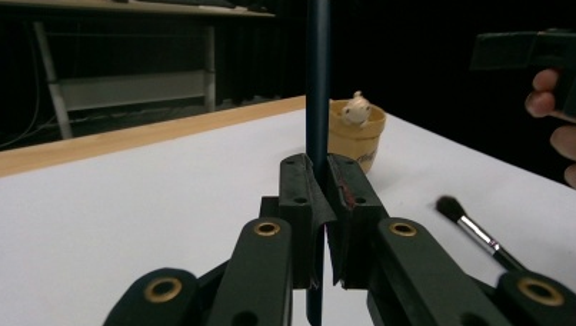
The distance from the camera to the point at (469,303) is 4.9 cm.
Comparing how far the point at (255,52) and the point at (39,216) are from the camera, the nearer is the point at (39,216).
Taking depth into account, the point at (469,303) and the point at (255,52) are 198.4 cm apart.
